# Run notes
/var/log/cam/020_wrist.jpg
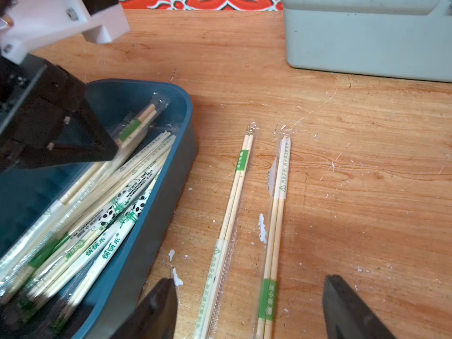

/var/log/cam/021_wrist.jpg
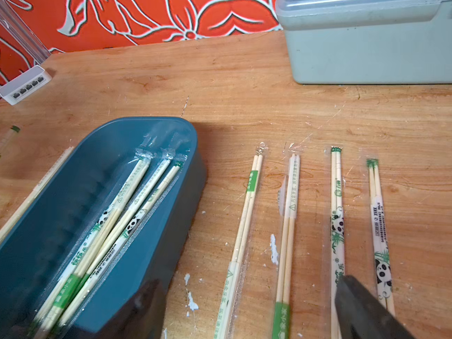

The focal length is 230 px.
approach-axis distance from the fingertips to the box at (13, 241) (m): 0.11
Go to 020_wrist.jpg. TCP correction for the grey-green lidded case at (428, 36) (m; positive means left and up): [-0.20, +0.08]
